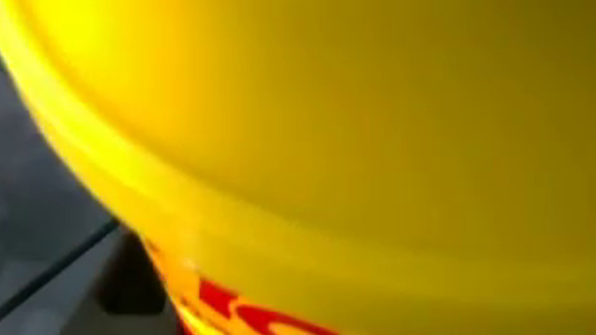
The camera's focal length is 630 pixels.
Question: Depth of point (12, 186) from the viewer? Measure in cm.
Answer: 31.6

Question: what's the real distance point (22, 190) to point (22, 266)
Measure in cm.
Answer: 4.2

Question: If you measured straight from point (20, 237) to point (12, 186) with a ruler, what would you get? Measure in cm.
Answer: 3.0

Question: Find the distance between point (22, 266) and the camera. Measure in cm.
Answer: 29.2

